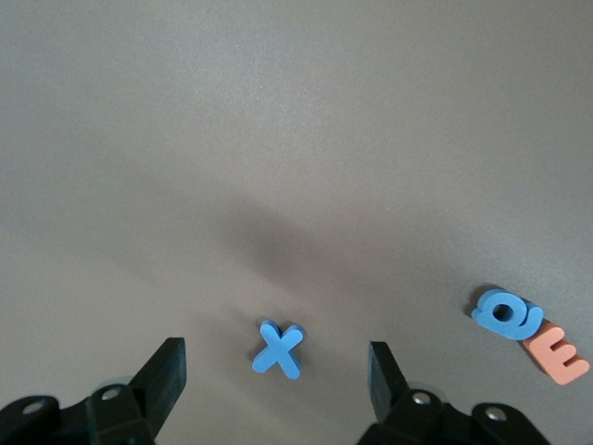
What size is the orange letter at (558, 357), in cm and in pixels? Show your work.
Physical span ~ 3.4 cm
Edges: (538, 331), (575, 379)
Apparent span = sqrt((575 - 538)**2 + (379 - 331)**2) = 61 px
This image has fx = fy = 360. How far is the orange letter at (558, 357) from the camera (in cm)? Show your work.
Distance from the camera = focal length * physical span / apparent span = 360 * 3.4 / 61 = 20.1 cm
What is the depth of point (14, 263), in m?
0.227
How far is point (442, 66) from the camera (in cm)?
19.1
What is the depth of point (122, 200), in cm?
21.5
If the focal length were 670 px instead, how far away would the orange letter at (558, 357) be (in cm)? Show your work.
Distance from the camera = focal length * physical span / apparent span = 670 * 3.4 / 61 = 37.3 cm
